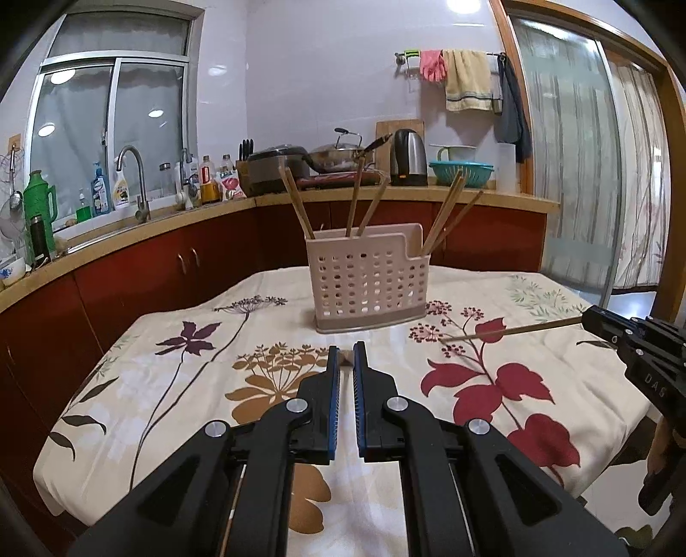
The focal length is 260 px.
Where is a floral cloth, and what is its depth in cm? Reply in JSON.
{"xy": [227, 358], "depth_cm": 34.4}
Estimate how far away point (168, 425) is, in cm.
22.2
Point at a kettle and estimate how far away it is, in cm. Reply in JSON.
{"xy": [408, 155], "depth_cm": 85.2}
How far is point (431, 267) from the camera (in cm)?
70.3
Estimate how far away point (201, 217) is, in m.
0.790
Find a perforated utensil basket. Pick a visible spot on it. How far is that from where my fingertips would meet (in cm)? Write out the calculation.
Where the fingertips would meet: at (344, 356), depth ≈ 13.1 cm
Perforated utensil basket: at (370, 281), depth ≈ 37.5 cm
Forward = object depth - fingertip depth = 37.5 - 13.1 = 24.4 cm
Right of the fingertips ≈ 3.7 cm
Down from the fingertips ≈ -4.4 cm
Straight-line distance = √(forward² + right² + down²) = √(24.4² + 3.7² + (-4.4)²) = 25.1 cm
